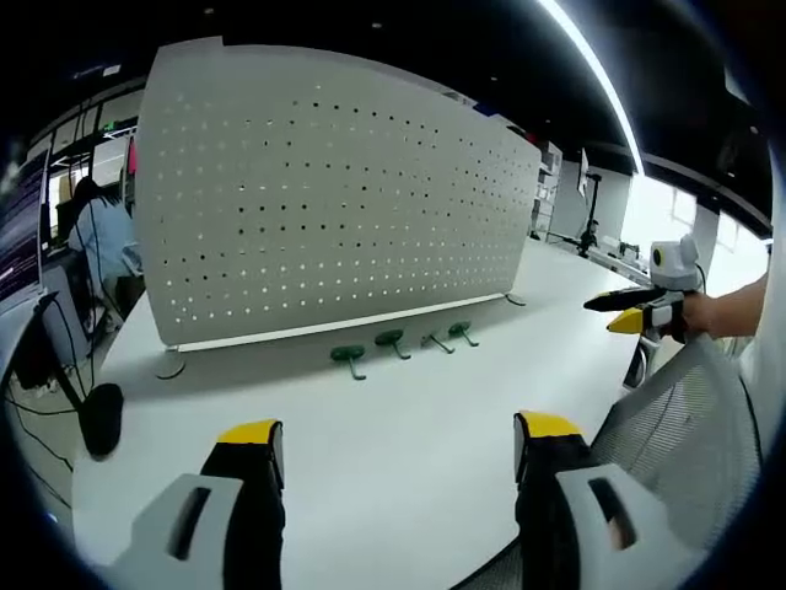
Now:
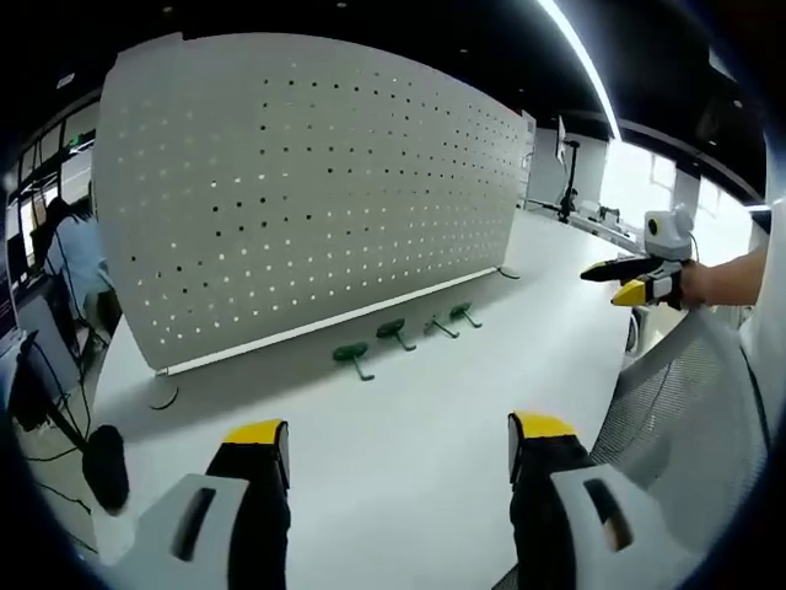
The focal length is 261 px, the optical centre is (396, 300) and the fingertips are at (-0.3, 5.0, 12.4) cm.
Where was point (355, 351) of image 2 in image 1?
[351, 352]
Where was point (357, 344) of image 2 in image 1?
[354, 347]
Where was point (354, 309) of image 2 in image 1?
[357, 317]
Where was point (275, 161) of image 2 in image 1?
[297, 174]
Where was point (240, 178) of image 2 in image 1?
[265, 186]
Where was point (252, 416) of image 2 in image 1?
[249, 396]
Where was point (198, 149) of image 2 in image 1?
[229, 154]
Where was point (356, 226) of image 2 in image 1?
[367, 240]
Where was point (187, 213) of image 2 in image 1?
[215, 209]
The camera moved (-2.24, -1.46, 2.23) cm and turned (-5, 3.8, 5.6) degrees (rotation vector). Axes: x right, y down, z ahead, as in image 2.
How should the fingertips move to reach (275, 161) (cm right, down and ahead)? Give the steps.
In image 1: (297, 174)
Lens distortion: too large to triangulate
Depth ≈ 21.8 cm
Right of the camera ≈ -12.3 cm
Down from the camera ≈ -14.2 cm
Offset = (right, down, depth) - fingertips = (-12.3, -14.2, 21.8) - (-0.3, 5.0, 12.4) = (-12.0, -19.2, 9.4) cm
If I closed now, would that point be between the fingertips? no
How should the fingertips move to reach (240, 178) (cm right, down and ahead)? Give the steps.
In image 1: (265, 186)
Lens distortion: too large to triangulate
Depth ≈ 20.3 cm
Right of the camera ≈ -15.5 cm
Down from the camera ≈ -12.0 cm
Offset = (right, down, depth) - fingertips = (-15.5, -12.0, 20.3) - (-0.3, 5.0, 12.4) = (-15.2, -17.0, 7.9) cm
If I closed now, would that point be between the fingertips? no
